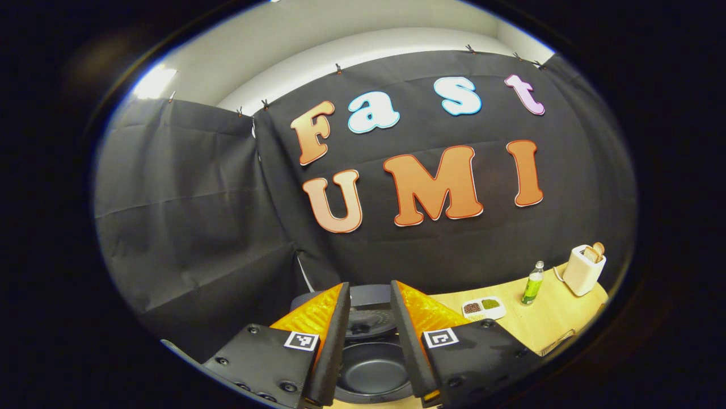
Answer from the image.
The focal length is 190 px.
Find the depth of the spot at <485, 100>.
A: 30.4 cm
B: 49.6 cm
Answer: B
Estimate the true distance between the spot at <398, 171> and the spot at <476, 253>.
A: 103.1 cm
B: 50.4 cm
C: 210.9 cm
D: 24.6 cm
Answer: B
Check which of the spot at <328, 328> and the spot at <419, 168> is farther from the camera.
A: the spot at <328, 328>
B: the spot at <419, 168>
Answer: B
